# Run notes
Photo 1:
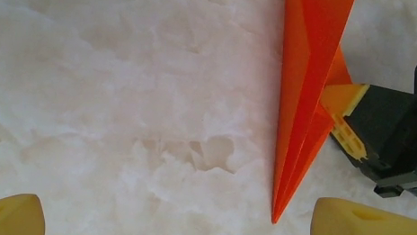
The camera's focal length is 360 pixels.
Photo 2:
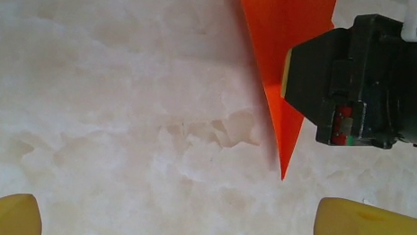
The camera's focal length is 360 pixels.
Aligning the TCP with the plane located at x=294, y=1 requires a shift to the right.
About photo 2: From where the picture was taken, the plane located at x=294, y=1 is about 29cm away.
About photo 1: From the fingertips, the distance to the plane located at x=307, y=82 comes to 20cm.
